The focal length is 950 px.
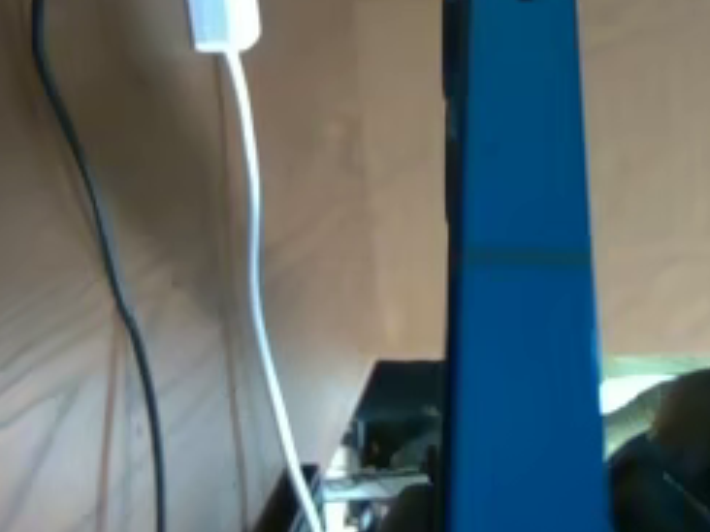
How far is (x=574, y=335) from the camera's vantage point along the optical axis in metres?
0.072

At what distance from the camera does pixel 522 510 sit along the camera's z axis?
0.064 meters

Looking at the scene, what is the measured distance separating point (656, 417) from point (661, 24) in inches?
25.23

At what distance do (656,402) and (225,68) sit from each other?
0.362m

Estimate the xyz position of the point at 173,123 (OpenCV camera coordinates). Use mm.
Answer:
(-97, -79, 535)

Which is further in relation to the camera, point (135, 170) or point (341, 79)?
point (341, 79)

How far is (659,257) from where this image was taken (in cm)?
98.4

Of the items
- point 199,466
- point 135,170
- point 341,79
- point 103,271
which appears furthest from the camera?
point 341,79

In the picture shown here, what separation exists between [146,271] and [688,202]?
645 millimetres

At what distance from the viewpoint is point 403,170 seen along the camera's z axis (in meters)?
1.025

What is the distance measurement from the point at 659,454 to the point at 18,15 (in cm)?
30.2

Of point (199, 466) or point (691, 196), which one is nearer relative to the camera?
point (199, 466)

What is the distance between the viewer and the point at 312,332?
800mm

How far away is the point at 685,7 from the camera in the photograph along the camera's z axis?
2.925ft

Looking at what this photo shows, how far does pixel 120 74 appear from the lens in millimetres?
479

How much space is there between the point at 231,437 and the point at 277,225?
16.8cm

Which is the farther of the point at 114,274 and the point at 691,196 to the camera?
the point at 691,196

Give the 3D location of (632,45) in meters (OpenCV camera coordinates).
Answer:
(0.281, -0.224, 0.917)

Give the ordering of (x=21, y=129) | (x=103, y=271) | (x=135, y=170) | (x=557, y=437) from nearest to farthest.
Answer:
(x=557, y=437) → (x=21, y=129) → (x=103, y=271) → (x=135, y=170)

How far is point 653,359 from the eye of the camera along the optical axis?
1.023 metres

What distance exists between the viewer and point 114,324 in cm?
47.2

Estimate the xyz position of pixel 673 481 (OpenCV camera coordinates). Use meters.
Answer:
(0.107, 0.072, 0.309)

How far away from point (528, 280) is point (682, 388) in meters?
0.332
